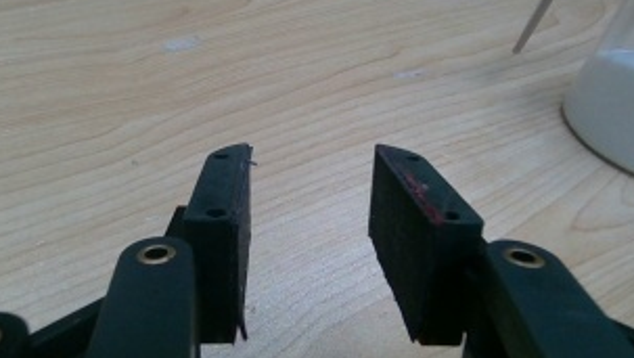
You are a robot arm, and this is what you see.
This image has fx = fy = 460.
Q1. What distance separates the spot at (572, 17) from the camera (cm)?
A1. 31.8 cm

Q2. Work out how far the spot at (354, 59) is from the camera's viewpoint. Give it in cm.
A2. 25.1 cm

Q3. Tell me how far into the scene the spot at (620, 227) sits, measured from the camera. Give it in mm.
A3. 189 mm

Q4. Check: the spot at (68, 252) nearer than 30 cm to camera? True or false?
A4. true

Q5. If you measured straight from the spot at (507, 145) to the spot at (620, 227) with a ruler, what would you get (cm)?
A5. 5.3 cm

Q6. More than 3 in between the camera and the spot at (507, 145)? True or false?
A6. true

